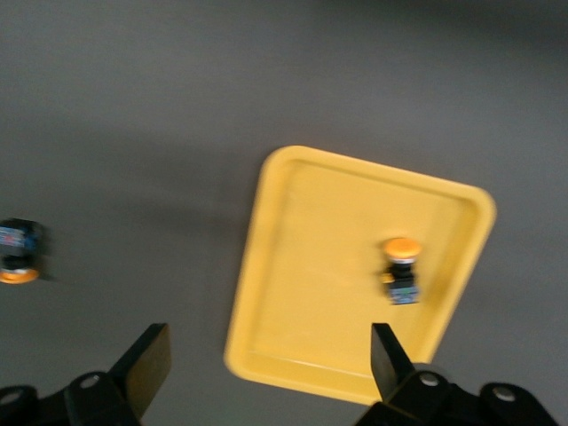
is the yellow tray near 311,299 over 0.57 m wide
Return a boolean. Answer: false
